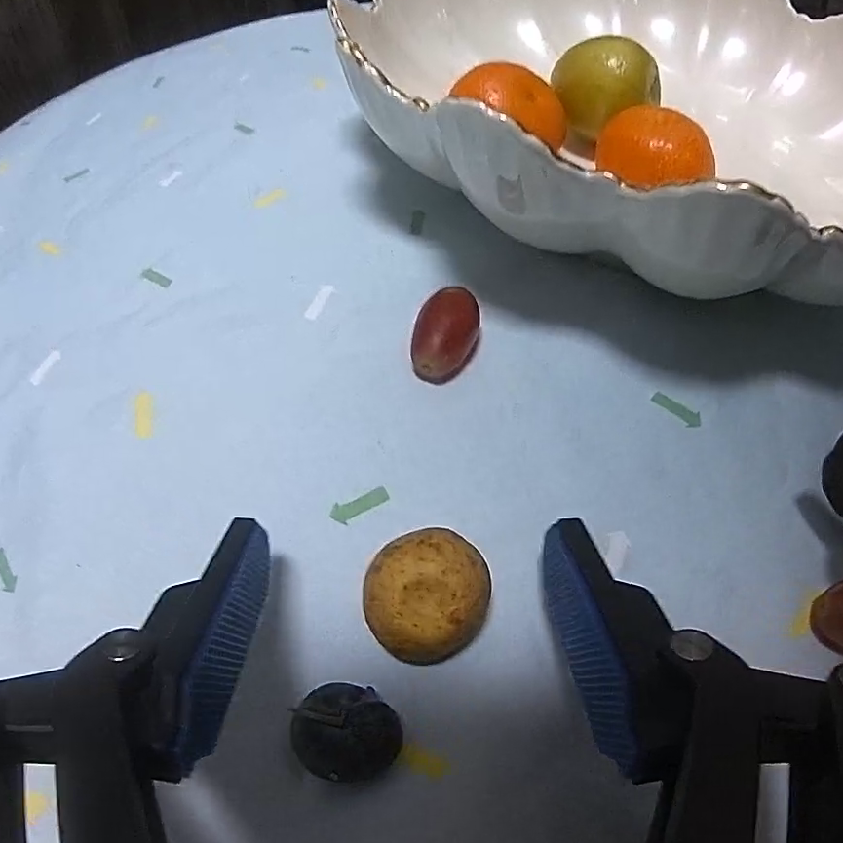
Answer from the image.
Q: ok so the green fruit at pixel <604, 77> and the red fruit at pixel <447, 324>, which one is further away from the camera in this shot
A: The green fruit.
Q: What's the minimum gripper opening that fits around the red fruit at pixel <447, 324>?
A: 1.8 cm.
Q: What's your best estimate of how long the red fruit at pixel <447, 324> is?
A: 2.9 cm.
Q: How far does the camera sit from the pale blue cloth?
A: 24.4 cm.
